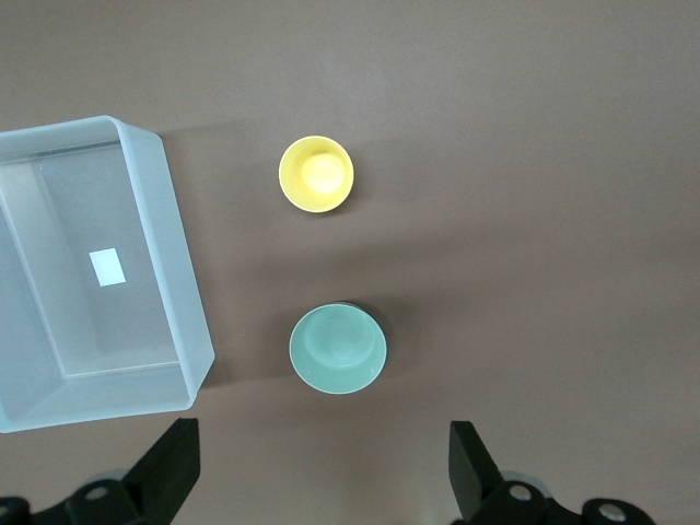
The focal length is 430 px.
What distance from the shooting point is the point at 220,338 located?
0.572m

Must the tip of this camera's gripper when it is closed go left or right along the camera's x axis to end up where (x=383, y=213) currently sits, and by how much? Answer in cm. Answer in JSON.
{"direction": "right", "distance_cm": 4.7}

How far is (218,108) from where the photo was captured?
49.0cm

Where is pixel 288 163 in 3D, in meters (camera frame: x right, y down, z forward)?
(-0.073, -0.117, 0.477)

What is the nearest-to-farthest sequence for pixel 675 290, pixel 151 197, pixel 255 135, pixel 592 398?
pixel 151 197
pixel 255 135
pixel 675 290
pixel 592 398

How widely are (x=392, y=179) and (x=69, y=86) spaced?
39.1cm

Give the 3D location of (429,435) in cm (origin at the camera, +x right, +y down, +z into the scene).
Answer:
(10.9, 24.2, 60.5)

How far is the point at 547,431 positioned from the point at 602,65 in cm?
47.7

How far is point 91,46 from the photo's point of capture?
0.475 m

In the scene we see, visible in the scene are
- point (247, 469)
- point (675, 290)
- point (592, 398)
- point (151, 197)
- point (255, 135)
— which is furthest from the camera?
point (247, 469)

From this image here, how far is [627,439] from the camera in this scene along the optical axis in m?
0.598

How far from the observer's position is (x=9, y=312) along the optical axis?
528 mm

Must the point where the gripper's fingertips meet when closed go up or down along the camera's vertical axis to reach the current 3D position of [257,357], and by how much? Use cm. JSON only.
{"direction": "down", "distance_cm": 6.1}

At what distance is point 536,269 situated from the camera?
0.533 m

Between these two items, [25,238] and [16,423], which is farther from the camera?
[25,238]

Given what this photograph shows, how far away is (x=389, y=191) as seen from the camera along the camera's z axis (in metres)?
0.512

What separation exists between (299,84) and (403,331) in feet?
1.083

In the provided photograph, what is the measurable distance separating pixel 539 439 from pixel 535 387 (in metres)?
0.085

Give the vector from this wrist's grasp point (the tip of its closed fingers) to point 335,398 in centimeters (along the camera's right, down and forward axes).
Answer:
(-1.5, 12.2, 42.9)

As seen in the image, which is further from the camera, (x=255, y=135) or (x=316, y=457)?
(x=316, y=457)

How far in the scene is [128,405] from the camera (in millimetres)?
507

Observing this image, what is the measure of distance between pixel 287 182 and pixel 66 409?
392 millimetres

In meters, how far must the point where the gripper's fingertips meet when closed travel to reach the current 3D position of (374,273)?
0.383

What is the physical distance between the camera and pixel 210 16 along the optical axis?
464mm

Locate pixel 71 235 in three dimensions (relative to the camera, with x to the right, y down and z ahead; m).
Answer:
(-0.360, -0.040, 0.537)

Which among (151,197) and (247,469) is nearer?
(151,197)

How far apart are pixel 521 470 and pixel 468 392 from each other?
157 mm
